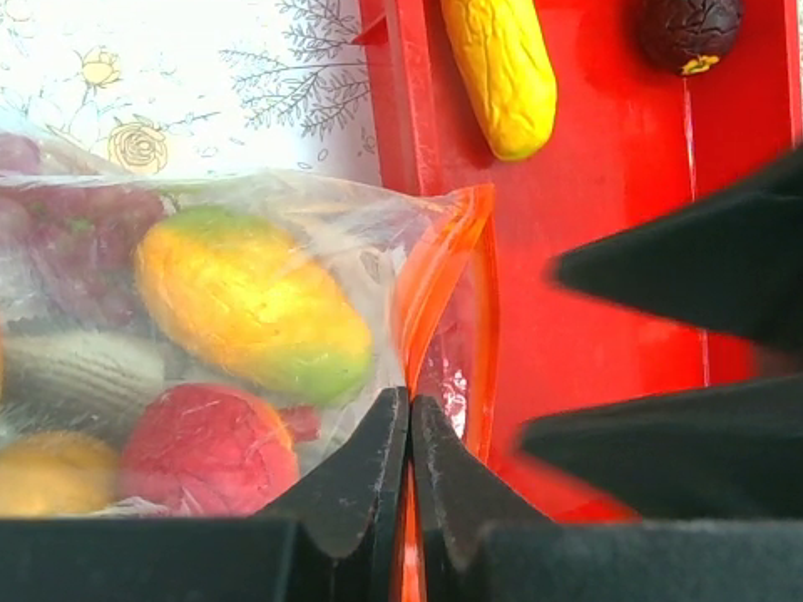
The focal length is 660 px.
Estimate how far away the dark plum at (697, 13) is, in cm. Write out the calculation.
Real span ≈ 6.3 cm
Edge pixels: (638, 13), (741, 13)
Apparent span = 741 - 638 = 103 px
Distance from the camera = focal length · real span / apparent span = 660 · 6.3 / 103 = 40.4 cm
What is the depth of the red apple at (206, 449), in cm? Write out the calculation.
Real span ≈ 6.0 cm
Edge pixels: (122, 449), (293, 449)
Apparent span = 293 - 122 = 171 px
Distance from the camera = focal length · real span / apparent span = 660 · 6.0 / 171 = 23.2 cm
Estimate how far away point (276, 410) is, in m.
0.26
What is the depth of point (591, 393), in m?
0.45
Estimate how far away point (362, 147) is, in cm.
36.5
